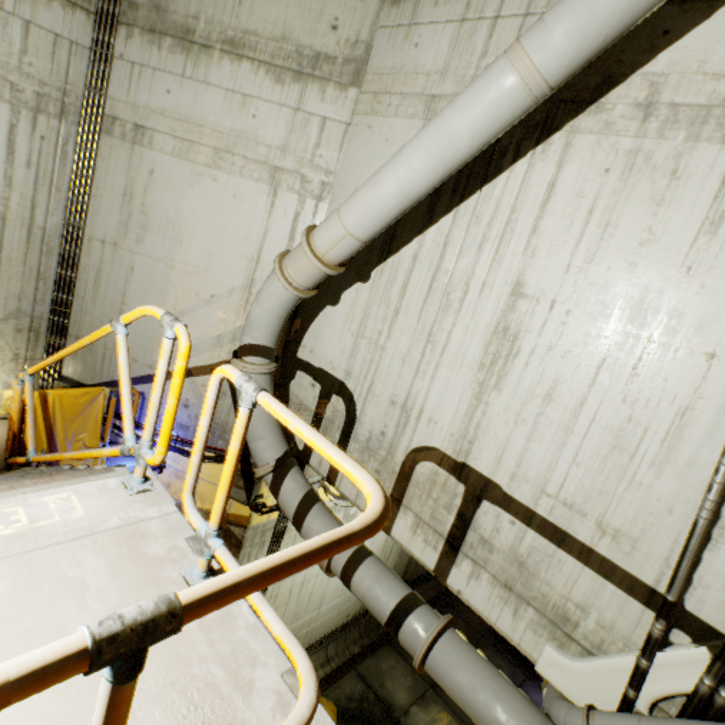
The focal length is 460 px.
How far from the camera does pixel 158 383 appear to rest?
3.18 metres

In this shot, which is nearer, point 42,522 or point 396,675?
point 42,522

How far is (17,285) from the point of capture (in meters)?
6.92

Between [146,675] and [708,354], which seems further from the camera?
[708,354]

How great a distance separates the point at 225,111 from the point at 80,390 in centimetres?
455

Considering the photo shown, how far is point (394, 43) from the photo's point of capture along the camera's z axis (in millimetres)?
5689

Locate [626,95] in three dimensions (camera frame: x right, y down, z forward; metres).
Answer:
(2.36, -2.41, 4.09)

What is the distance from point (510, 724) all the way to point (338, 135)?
6.87 meters

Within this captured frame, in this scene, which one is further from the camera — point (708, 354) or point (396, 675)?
point (396, 675)

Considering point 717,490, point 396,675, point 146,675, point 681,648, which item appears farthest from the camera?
point 396,675

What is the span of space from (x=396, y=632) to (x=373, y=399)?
2.58 meters

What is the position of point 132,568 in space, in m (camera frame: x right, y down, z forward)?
(-1.39, 1.23, 2.77)

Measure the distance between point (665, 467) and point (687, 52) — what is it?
3.47 metres

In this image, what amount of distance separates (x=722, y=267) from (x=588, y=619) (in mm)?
3271

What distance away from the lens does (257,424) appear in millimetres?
6121

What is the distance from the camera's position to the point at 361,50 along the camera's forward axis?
5939 mm

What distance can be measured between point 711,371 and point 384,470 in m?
3.52

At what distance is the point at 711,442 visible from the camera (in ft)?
12.6

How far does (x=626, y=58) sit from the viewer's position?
4.08 metres

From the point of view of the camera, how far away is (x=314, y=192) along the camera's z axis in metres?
6.47

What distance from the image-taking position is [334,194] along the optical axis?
21.0ft

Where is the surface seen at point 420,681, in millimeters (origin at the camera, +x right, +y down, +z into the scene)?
(1487, 8399, 12810)

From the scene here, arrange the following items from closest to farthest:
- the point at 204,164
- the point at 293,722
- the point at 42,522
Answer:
the point at 293,722, the point at 42,522, the point at 204,164
